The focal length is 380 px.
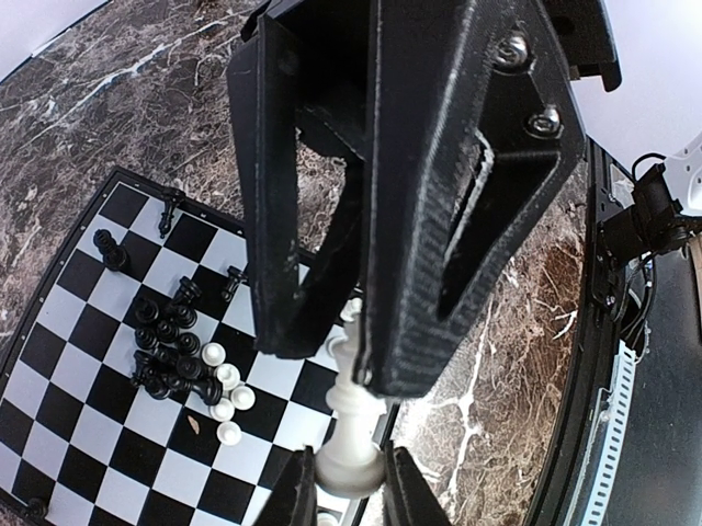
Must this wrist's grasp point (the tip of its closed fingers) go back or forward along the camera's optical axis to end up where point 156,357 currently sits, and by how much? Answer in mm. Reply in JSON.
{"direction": "forward", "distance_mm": 110}

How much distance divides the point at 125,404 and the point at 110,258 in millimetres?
101

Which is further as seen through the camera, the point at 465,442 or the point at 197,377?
the point at 465,442

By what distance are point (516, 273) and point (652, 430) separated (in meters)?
0.31

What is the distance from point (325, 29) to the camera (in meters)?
0.08

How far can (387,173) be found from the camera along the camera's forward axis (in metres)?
0.06

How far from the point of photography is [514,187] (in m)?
0.08

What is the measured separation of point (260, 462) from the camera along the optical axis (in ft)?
0.73

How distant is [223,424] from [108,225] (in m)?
0.17

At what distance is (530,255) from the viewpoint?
1.219 feet

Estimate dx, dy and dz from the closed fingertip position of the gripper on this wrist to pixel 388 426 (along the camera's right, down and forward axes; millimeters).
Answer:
(32, 65, 165)

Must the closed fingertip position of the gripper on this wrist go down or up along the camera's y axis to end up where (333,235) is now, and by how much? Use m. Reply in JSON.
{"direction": "up", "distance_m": 0.062}

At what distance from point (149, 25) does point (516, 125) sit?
470 millimetres

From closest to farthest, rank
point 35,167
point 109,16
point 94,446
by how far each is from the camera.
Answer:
point 94,446 → point 35,167 → point 109,16

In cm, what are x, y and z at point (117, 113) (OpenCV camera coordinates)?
(-21.7, -14.7, 30.1)

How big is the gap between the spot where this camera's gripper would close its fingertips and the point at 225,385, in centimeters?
15.4

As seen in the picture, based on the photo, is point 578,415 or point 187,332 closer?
point 187,332

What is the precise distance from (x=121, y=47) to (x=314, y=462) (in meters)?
0.46

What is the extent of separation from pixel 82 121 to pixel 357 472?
1.245ft

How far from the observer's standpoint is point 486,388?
0.30 meters

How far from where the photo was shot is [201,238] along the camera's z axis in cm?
26.7

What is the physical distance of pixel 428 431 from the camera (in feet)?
0.91

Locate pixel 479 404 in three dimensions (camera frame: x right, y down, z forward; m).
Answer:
(0.119, 0.121, 0.295)

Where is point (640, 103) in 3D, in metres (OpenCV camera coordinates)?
(0.490, -0.264, 0.443)

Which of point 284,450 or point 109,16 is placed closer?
point 284,450

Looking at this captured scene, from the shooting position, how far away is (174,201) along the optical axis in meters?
0.26

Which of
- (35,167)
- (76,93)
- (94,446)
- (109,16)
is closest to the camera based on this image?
(94,446)
